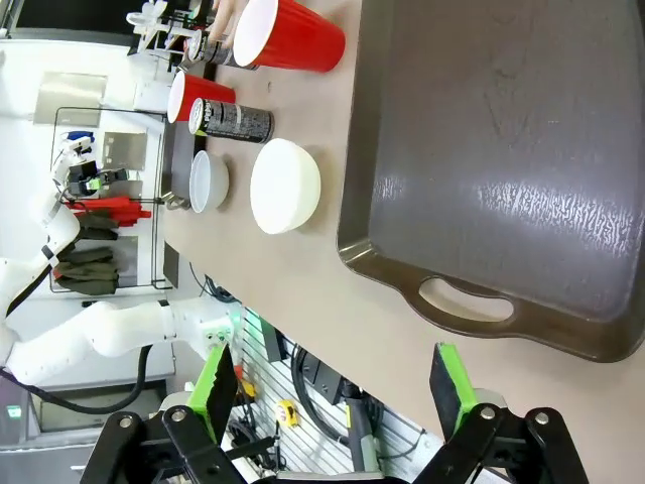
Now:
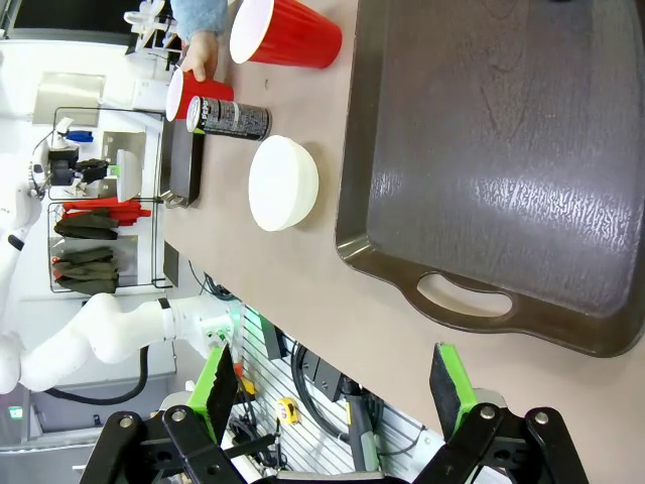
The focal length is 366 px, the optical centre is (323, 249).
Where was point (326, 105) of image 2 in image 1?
[328, 108]
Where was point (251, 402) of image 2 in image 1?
[250, 405]
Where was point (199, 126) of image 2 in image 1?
[201, 128]
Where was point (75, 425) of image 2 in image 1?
[73, 425]
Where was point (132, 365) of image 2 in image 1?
[131, 366]
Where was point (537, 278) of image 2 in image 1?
[539, 283]
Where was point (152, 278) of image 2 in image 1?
[152, 279]
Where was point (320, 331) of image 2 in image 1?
[321, 334]
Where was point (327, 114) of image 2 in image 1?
[329, 117]
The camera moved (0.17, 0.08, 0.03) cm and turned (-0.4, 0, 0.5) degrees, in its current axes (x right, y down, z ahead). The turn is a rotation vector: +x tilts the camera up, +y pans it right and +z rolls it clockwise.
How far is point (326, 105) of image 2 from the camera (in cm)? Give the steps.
Match in image 1: (328, 108)
Lens distortion: too large to triangulate
Depth ≈ 41.6 cm
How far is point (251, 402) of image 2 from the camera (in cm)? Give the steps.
Match in image 1: (250, 405)
Lens distortion: too large to triangulate
Depth ≈ 92.0 cm
